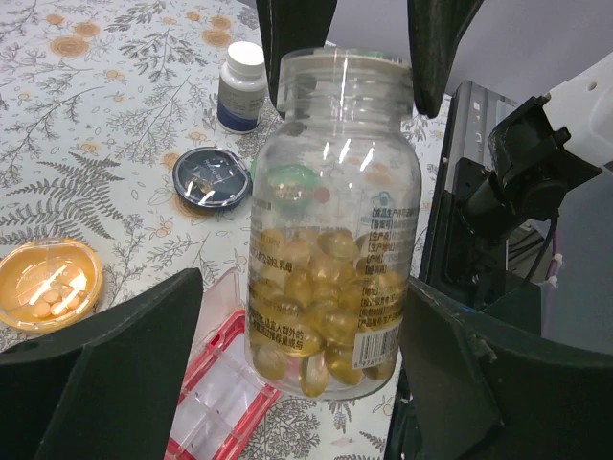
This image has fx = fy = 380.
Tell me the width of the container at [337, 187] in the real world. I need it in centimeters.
4.7
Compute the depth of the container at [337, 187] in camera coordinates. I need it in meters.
0.096
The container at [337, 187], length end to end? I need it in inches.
3.6
